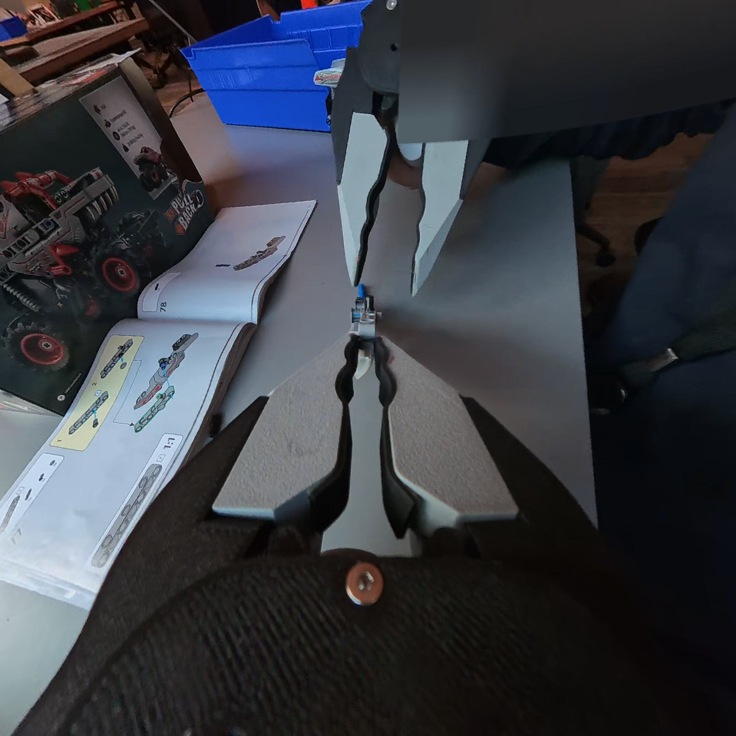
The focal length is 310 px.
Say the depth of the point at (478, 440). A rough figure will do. 3 inches
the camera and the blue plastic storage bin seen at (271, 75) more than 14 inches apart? yes
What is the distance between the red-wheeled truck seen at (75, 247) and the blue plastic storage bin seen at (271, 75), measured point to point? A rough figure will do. 15 inches
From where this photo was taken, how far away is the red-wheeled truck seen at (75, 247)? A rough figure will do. 9 inches
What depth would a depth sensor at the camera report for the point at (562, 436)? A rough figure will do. 7 inches
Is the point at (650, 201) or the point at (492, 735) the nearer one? the point at (492, 735)
